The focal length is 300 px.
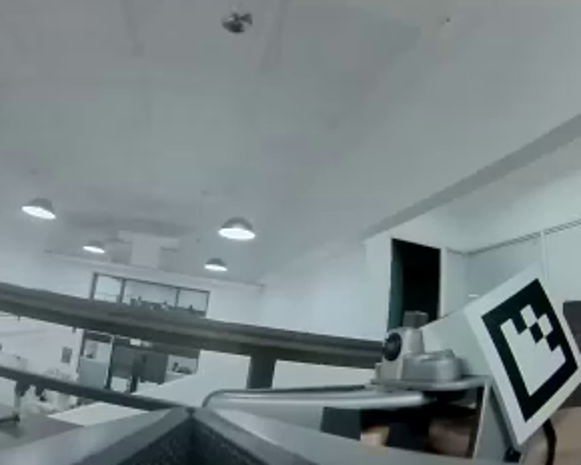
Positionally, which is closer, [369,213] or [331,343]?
[331,343]

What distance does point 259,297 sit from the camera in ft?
20.810

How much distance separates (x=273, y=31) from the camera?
263.9 centimetres

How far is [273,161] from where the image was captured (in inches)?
169.17

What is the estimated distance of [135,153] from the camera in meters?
4.007

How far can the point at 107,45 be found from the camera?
2.474 meters

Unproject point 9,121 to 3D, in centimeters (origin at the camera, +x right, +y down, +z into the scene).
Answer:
(-368.2, -169.6, 288.5)

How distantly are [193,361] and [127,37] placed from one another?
20.593 ft

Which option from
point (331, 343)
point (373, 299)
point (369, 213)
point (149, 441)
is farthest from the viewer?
point (373, 299)

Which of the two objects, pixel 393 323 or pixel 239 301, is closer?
pixel 393 323

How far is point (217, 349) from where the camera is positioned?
70.6 cm

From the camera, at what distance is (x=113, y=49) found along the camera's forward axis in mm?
2540

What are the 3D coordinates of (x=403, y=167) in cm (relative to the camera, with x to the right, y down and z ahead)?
(105.9, -60.2, 290.2)

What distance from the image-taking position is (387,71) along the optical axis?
9.993 ft

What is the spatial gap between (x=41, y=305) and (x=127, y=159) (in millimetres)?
4214

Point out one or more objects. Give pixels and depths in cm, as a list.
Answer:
- white ceiling (155,13): 229.9 cm

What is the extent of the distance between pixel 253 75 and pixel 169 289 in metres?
4.993

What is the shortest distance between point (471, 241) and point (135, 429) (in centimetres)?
492.8
